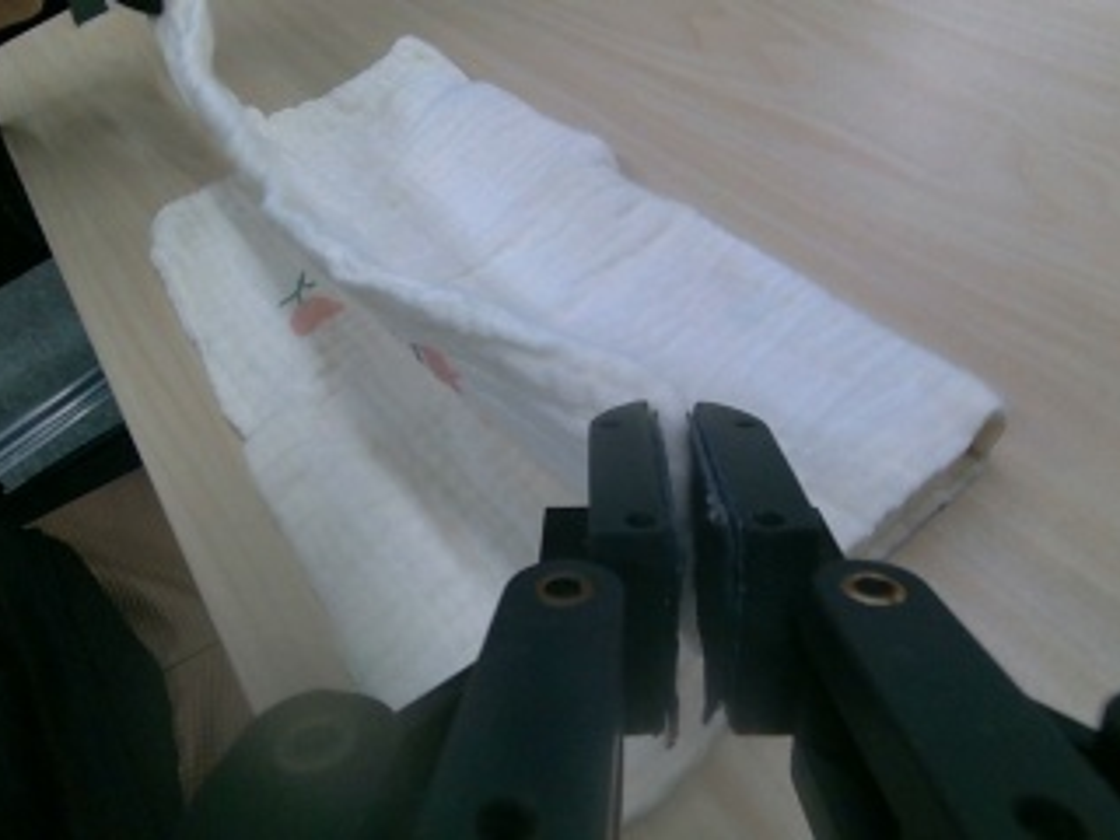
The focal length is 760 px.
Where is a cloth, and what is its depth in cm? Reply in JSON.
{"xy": [390, 229], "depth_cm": 24.2}
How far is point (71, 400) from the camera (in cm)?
124.9
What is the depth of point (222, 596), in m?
0.189
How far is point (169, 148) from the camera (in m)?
0.328
